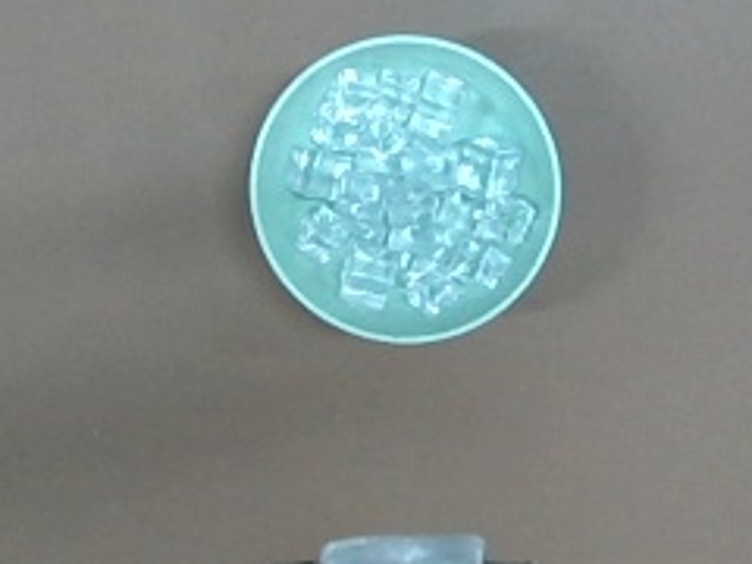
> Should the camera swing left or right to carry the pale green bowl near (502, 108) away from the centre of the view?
Left.
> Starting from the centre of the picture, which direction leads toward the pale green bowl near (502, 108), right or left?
Right.
